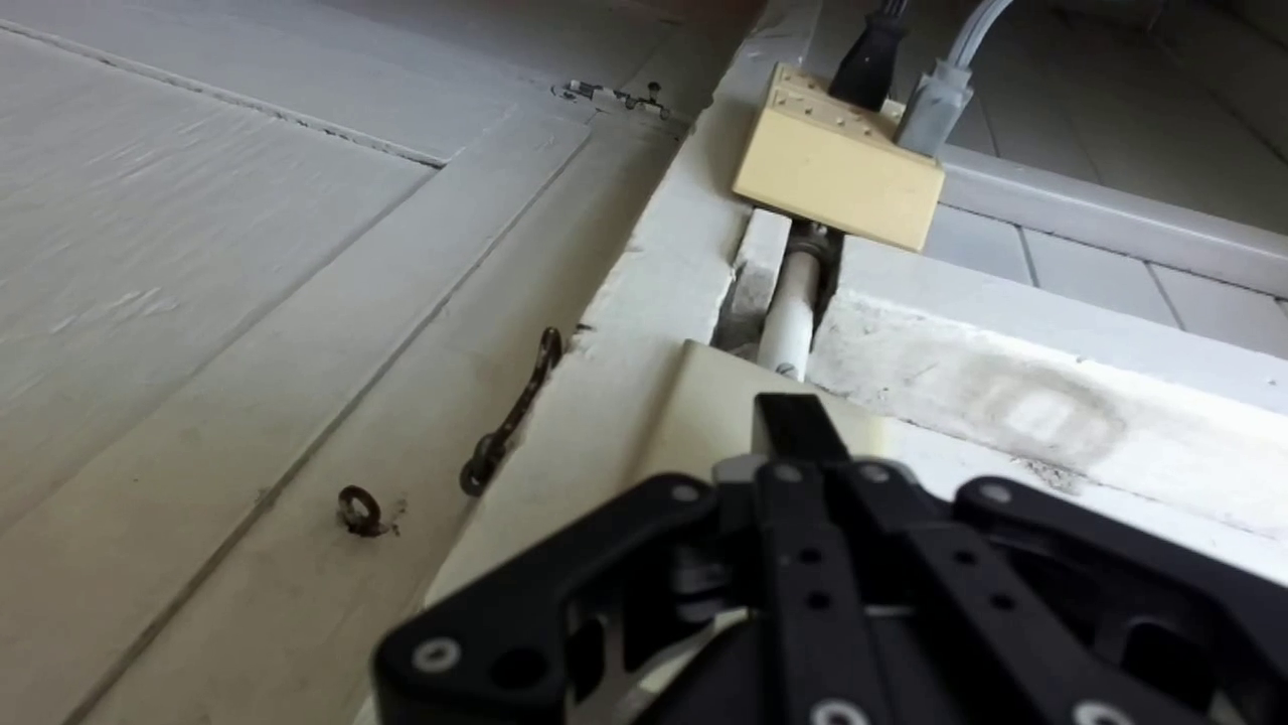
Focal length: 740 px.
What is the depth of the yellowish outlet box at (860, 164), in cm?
32.1
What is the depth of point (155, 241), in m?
0.322
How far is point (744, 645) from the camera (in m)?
0.089
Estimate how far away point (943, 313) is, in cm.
27.7
